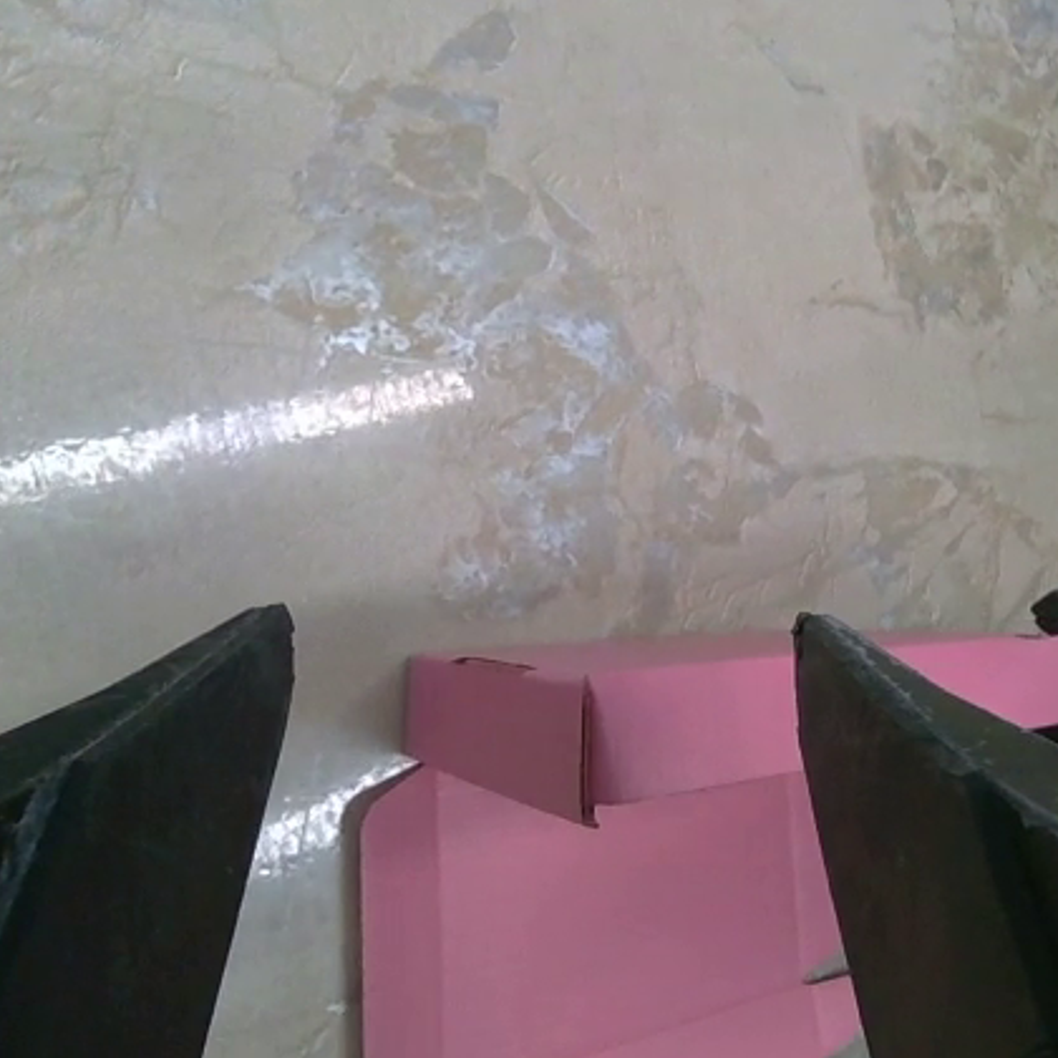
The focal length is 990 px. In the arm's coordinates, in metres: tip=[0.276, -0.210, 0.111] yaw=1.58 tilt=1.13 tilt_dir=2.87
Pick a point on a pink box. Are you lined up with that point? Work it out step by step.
Pink box: at (646, 925)
Spot straight below the gripper: (334, 647)
Gap right in the picture ≈ 0.090 m
Gap up in the picture ≈ -0.072 m
Picture right, in the arm's axes = (cos(yaw), sin(yaw)) = (cos(1.58), sin(1.58)) = (-0.009, 1.000)
Picture up, in the arm's axes = (-sin(yaw), cos(yaw)) = (-1.000, -0.009)
Move = gap right × picture right + gap up × picture up = 0.090 × (-0.009, 1.000) + (-0.072) × (-1.000, -0.009) = (0.071, 0.091) m
New position = tip + move = (0.276, -0.210) + (0.071, 0.091) = (0.347, -0.119) m
Length of the move = √(0.071² + 0.091²) = 0.115 m
Lined up (within 0.02 m)? 0.115 ≥ 0.02, so no
